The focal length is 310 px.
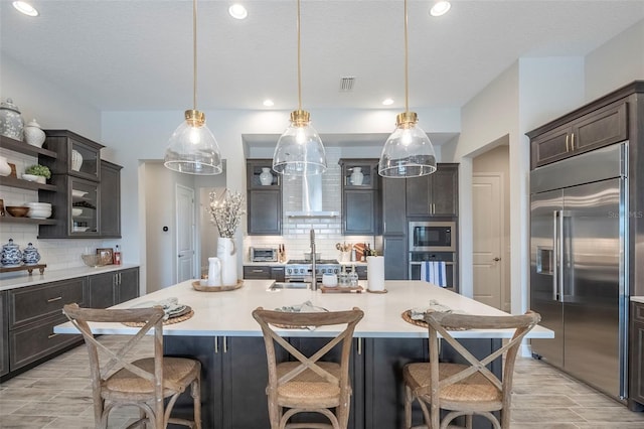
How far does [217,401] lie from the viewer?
1819 mm

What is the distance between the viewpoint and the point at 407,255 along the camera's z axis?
4.73 metres

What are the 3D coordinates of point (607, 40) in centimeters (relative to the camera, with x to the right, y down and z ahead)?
(282, -171, 310)

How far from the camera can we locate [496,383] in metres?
1.45

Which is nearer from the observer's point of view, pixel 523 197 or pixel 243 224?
pixel 523 197

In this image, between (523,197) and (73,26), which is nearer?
(73,26)

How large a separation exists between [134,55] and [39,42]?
807mm

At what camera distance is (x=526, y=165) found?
133 inches

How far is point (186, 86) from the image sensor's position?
12.9 feet

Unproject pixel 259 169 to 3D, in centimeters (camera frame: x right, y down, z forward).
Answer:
(-102, -72, 507)

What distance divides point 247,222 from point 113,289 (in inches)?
77.4

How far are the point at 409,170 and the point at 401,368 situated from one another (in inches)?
52.3

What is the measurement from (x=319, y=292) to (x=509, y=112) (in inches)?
119

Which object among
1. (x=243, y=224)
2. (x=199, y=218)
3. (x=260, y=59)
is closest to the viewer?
(x=260, y=59)

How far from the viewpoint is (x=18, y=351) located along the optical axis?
112 inches

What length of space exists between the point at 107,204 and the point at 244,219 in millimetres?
1898

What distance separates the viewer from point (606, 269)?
2.48 meters

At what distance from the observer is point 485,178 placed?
551cm

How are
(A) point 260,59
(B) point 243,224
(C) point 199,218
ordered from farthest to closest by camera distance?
1. (C) point 199,218
2. (B) point 243,224
3. (A) point 260,59

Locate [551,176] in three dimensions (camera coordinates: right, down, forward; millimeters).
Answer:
(2181, -358, 2975)

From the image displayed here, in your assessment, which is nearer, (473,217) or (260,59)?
(260,59)

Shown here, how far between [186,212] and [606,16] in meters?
6.86

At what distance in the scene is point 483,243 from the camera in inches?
215
